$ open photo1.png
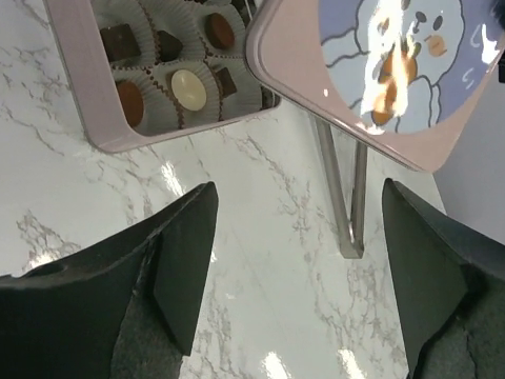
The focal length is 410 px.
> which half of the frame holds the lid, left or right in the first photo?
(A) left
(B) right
(B) right
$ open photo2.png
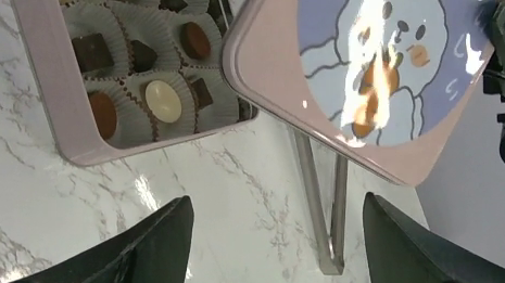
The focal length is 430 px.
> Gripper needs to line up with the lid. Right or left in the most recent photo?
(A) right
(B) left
(A) right
